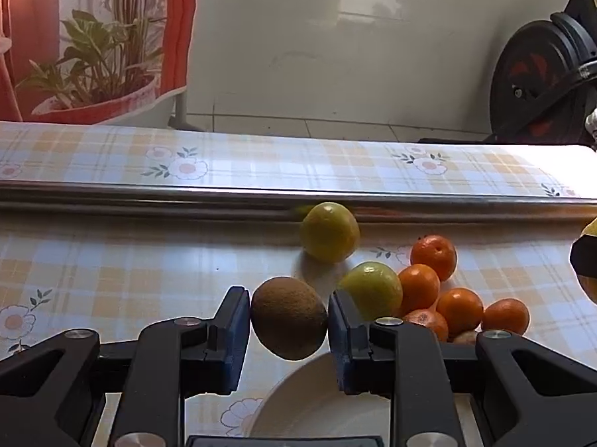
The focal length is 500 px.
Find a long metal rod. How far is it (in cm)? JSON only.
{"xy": [414, 208], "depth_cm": 44.1}
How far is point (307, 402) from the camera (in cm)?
27.6
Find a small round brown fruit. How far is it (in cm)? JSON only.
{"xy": [289, 318], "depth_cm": 13.9}
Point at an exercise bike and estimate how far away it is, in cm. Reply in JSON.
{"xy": [558, 85], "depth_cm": 116.3}
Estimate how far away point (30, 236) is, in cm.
36.9
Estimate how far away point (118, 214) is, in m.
0.400
